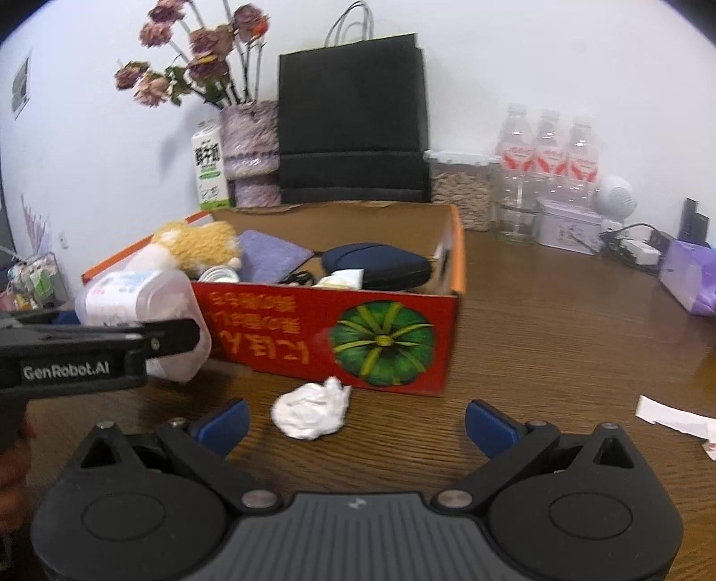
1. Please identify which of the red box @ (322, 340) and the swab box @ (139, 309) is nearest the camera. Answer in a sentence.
Weighing the red box @ (322, 340) against the swab box @ (139, 309) for camera distance, the nearer is the swab box.
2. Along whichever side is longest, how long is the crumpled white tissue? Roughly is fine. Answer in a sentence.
End to end, the crumpled white tissue spans about 4 cm.
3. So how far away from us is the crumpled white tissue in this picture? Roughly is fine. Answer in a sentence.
The estimated depth of the crumpled white tissue from the camera is 17 cm.
